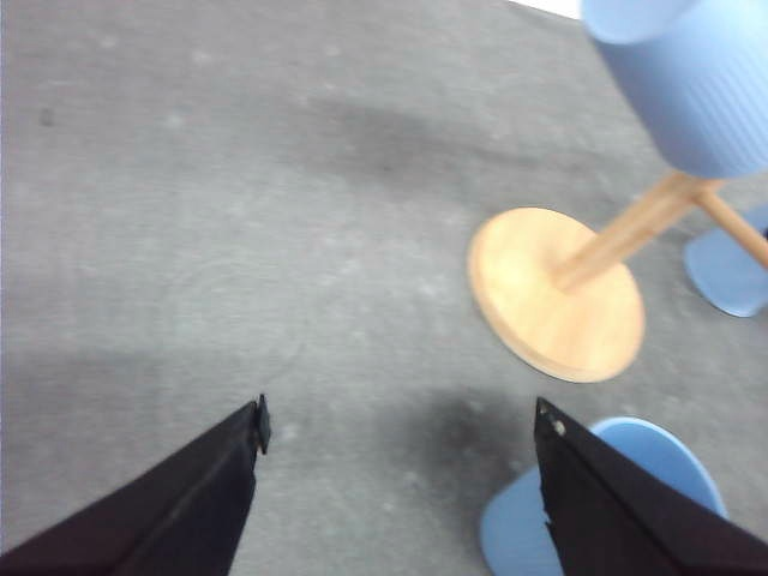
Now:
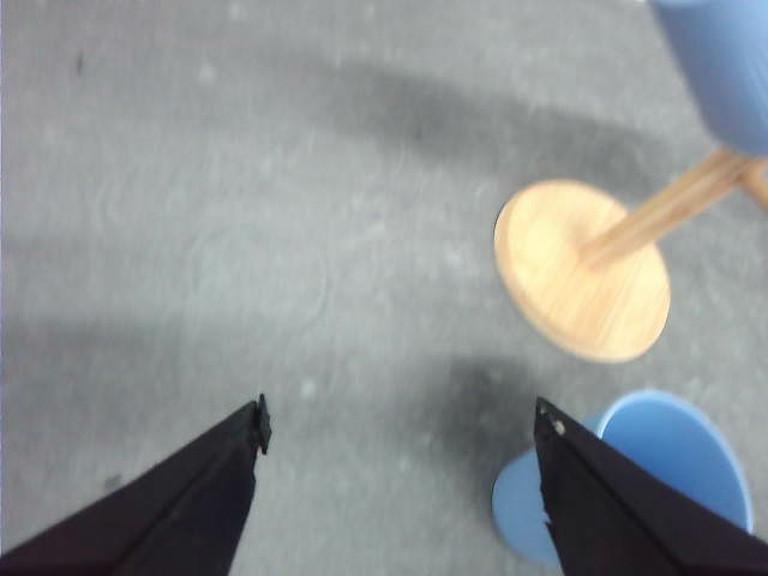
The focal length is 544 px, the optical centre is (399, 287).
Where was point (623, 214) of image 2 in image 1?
[591, 235]
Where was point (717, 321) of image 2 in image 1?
[688, 335]
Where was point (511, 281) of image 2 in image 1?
[487, 309]
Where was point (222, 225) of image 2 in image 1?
[195, 271]
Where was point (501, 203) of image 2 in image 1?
[472, 232]
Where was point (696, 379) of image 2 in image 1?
[674, 397]
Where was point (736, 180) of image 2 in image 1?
[693, 199]
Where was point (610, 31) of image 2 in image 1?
[567, 59]
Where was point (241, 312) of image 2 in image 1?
[218, 359]
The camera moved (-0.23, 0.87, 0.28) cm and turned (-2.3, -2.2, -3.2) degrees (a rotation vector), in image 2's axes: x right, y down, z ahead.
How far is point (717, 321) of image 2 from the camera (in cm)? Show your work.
In image 1: (688, 335)
Lens distortion: small
Without the rotation = (688, 335) rotated by (2.3, 2.2, 3.2) degrees = (712, 331)
Parallax in y = 331 - 321 = 10 px
Pixels from centre = 331 - 287 = 44 px
Depth = (focal length * move down - pixels from centre * move ahead) / parallax = (544 * 0.87 - 44 * 0.28) / 10 = (473.28 - 12.32) / 10 = 460.96 / 10 = 46.1 cm
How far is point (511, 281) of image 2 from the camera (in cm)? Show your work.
In image 1: (487, 309)
Lens distortion: small
Without the rotation = (487, 309) rotated by (2.3, 2.2, 3.2) degrees = (508, 293)
Parallax in y = 293 - 281 = 12 px
Pixels from centre = 293 - 287 = 6 px
Depth = (focal length * move down - pixels from centre * move ahead) / parallax = (544 * 0.87 - 6 * 0.28) / 12 = (473.28 - 1.68) / 12 = 471.6 / 12 = 39.3 cm
